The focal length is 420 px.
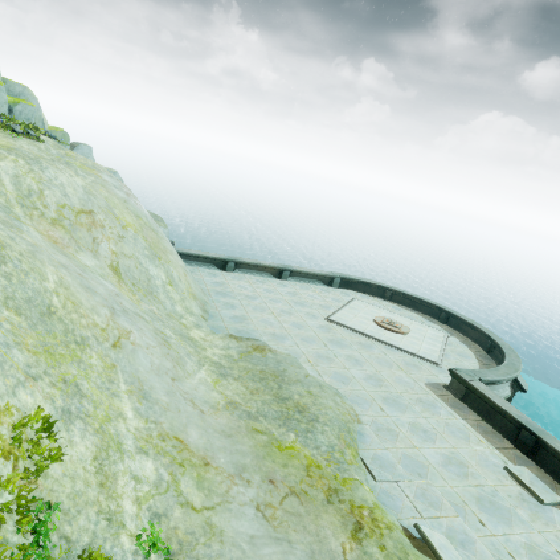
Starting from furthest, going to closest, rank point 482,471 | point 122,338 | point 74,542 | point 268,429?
point 482,471
point 268,429
point 122,338
point 74,542

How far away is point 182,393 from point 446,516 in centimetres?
712

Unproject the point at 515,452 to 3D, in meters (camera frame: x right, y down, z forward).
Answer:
(7.70, 5.64, 15.03)

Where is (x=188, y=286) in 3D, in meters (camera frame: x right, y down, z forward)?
(-4.15, 0.26, 18.69)

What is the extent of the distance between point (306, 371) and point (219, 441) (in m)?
5.74

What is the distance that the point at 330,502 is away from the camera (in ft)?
31.3

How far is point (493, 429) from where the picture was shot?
633 inches

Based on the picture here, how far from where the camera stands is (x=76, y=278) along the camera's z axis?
34.7 ft

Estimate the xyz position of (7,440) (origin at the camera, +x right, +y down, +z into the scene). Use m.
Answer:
(-4.16, 2.42, 6.23)

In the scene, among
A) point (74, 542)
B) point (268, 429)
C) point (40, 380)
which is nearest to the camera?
point (74, 542)

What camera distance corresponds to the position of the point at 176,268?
18683 mm

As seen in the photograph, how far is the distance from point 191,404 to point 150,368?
139 cm

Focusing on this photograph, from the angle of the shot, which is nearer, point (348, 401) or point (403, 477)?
point (403, 477)

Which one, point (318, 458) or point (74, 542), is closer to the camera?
point (74, 542)

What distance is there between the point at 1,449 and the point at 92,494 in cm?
172

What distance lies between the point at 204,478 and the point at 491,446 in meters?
10.5

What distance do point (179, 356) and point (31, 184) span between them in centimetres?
758

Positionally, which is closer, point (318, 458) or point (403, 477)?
point (318, 458)

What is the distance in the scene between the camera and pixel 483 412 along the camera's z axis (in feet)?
54.9

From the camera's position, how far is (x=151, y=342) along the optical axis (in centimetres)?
1165

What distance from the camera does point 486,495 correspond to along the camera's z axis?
40.5 ft

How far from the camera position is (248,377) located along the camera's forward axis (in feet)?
45.0

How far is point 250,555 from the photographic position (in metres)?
7.73
